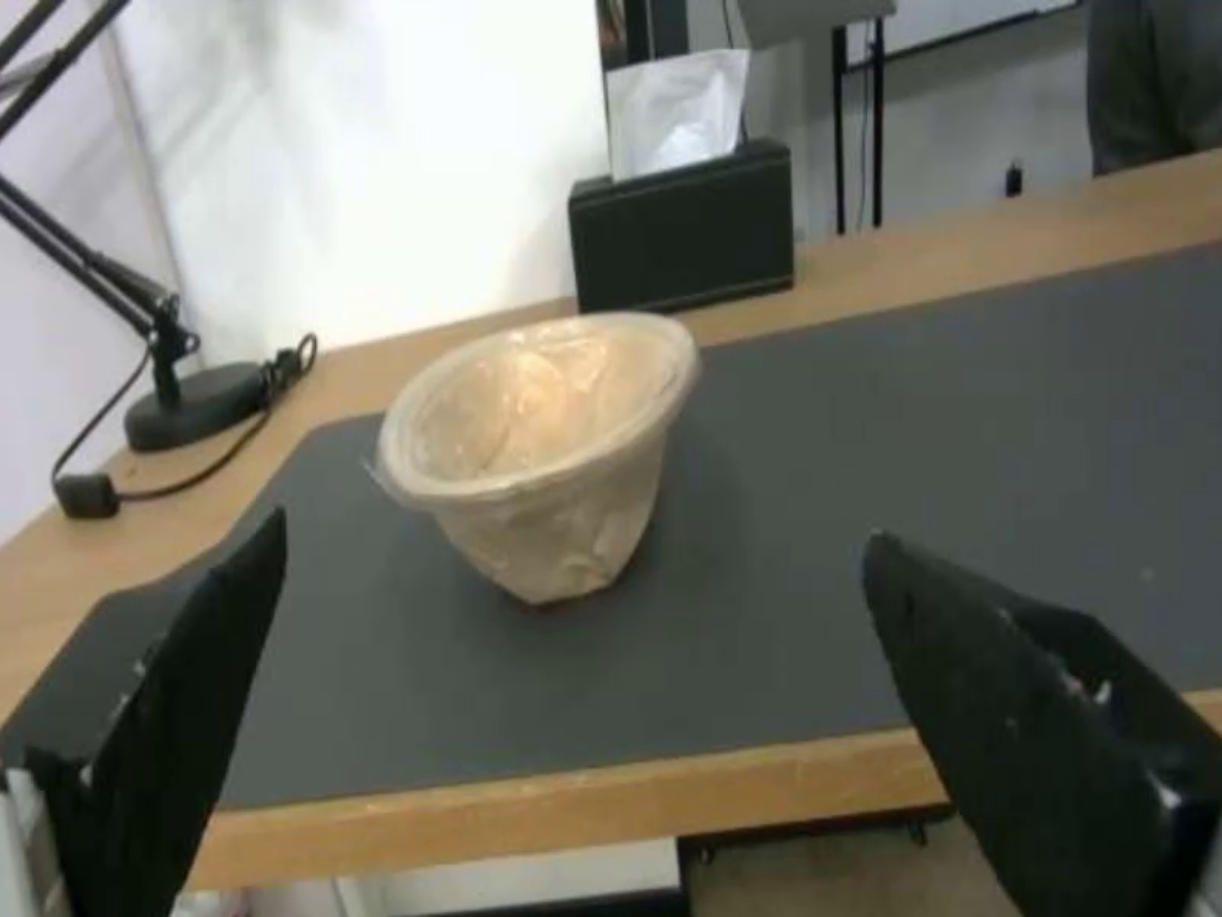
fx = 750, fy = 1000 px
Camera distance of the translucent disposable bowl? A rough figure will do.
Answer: 422 mm
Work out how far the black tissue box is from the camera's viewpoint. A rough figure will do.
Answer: 677 mm
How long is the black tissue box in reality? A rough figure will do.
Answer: 197 mm
